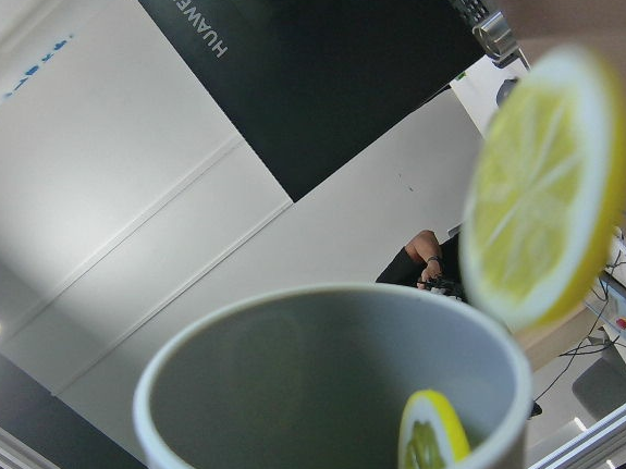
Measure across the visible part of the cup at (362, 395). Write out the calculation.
Physical span: about 8.1 cm
Edges: (135, 395), (530, 395)
Span in pixels = 530 - 135 = 395 px
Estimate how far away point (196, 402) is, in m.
0.116
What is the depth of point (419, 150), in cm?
263.8
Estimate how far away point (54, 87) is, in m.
2.464
